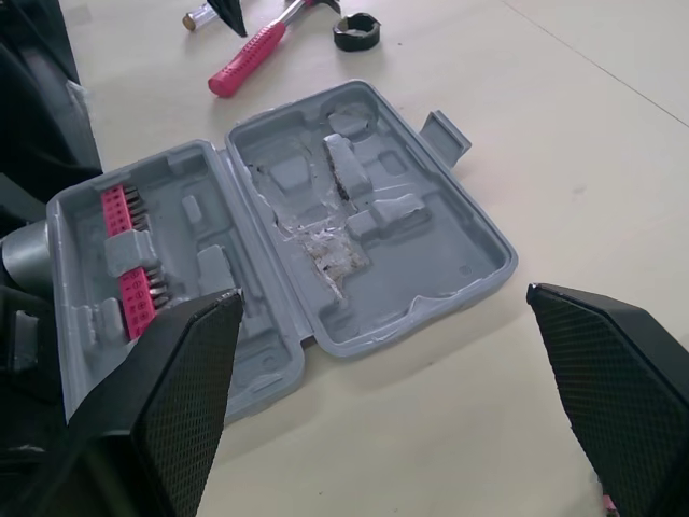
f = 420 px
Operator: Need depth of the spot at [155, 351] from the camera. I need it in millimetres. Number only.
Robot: 67
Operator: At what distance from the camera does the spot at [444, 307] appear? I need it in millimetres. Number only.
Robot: 221
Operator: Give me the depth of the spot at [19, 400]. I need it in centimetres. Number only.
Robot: 26.3
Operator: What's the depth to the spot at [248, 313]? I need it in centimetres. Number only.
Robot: 23.7
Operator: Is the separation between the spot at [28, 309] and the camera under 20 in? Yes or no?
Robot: Yes
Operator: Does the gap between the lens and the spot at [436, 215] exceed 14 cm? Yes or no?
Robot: Yes
